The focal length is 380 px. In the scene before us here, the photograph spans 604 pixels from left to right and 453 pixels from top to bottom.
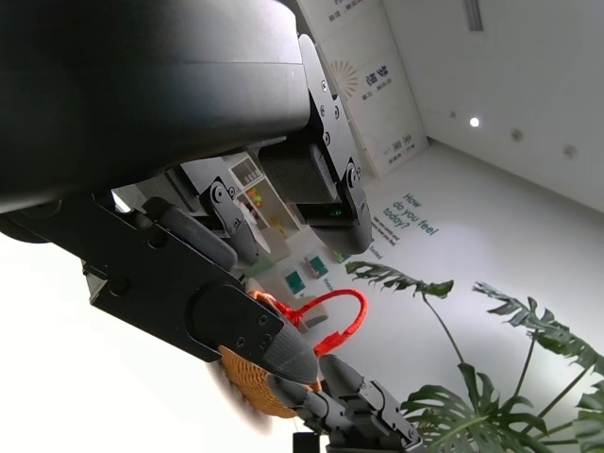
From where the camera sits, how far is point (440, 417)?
4.775 feet

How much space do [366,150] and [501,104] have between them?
4.909 ft

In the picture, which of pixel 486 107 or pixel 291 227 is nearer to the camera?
pixel 486 107

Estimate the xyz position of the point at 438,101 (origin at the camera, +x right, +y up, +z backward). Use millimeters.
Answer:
(1262, 1204, -3580)

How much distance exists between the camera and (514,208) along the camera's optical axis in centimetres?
308.2

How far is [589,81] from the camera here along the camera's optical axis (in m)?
2.08

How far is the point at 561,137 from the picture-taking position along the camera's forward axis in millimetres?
2523

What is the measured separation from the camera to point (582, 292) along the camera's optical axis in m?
2.39

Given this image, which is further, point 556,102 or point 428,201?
point 428,201

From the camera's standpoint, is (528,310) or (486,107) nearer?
(528,310)

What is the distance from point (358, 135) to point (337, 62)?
77.2 cm

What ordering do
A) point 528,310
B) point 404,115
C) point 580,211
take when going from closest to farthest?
point 528,310 → point 580,211 → point 404,115

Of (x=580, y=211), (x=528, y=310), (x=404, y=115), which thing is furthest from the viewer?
(x=404, y=115)

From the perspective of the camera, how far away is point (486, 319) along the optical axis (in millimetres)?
2605

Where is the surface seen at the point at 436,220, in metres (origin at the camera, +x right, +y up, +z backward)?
(1.189, 0.057, -3.434)

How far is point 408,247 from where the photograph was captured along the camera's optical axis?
3.39m

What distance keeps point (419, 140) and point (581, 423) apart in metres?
3.31

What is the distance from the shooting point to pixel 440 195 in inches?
142.27

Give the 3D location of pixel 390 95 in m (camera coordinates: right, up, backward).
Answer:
(0.855, 1.348, -3.840)

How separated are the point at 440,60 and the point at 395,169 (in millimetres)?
1329

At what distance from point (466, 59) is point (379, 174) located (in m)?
1.60

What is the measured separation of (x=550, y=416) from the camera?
196.6cm

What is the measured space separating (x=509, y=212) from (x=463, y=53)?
132.7cm
